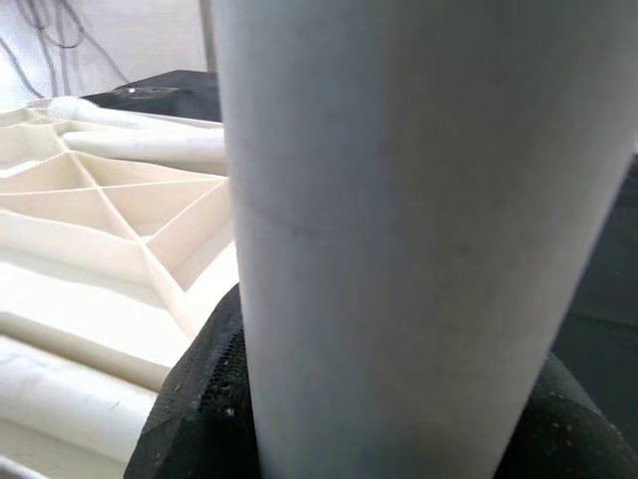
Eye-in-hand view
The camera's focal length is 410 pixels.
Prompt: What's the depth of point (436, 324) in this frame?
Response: 1.9 in.

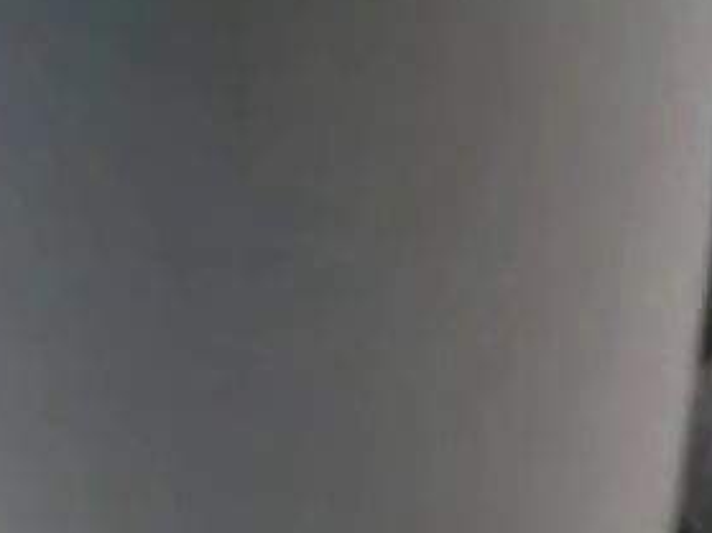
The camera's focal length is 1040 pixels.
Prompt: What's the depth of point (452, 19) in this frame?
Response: 2.0 in.

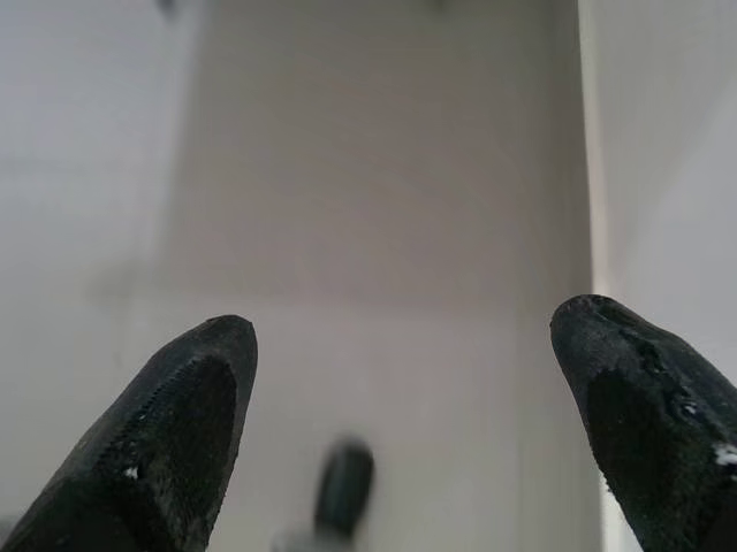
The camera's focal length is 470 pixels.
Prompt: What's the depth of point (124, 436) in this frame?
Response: 2.4 in.

